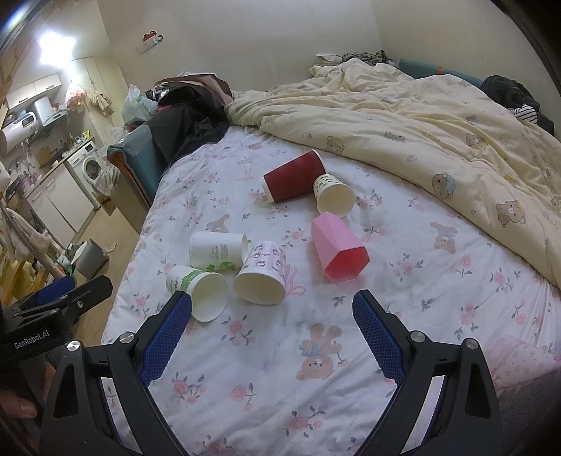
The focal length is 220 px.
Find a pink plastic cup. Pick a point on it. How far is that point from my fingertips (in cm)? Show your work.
Where the fingertips would meet: pixel (273, 293), depth ~ 12.9 cm
Pink plastic cup: pixel (338, 247), depth ~ 25.9 cm
Ahead = object depth - fingertip depth = 25.9 - 12.9 = 13.0 cm
Right of the fingertips ~ 8.2 cm
Down from the fingertips ~ -1.9 cm
Straight-line distance = sqrt(ahead**2 + right**2 + down**2) = sqrt(13.0**2 + 8.2**2 + (-1.9)**2) = 15.5 cm
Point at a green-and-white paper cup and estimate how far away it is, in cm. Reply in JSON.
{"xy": [196, 291], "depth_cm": 26.1}
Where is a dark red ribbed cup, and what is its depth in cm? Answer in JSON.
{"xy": [295, 175], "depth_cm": 41.4}
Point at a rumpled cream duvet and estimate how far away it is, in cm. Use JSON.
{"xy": [438, 123], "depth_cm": 41.4}
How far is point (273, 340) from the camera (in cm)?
25.2
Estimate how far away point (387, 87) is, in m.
0.674
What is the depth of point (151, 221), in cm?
48.5
